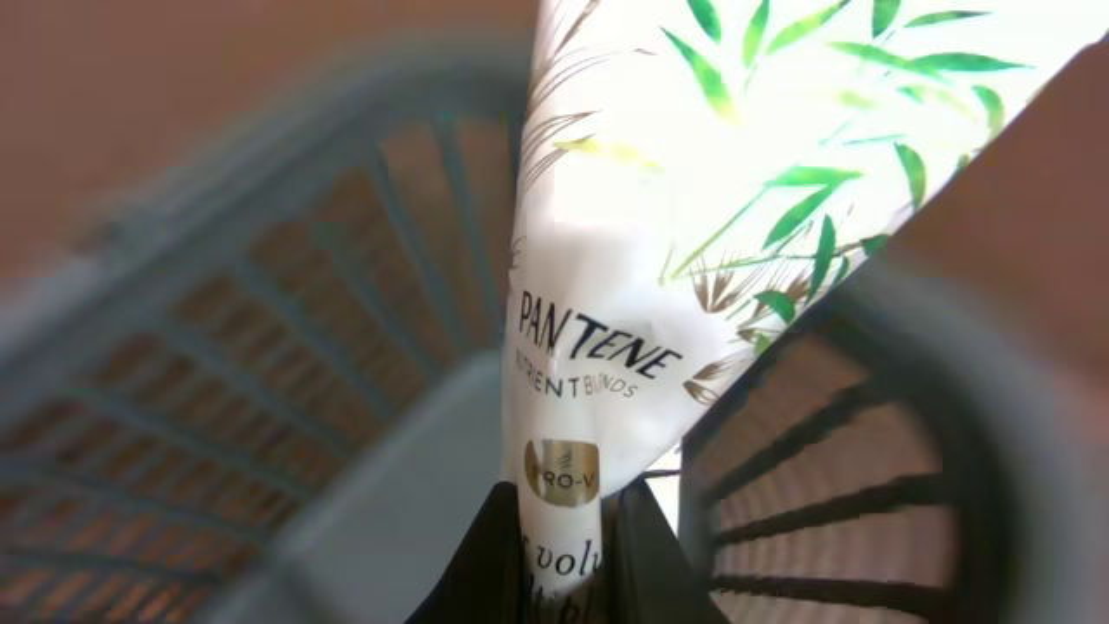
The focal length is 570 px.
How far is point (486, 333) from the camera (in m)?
0.414
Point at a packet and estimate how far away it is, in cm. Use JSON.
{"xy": [752, 127], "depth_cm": 7.1}
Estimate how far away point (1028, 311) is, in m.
0.443
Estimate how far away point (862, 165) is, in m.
0.072
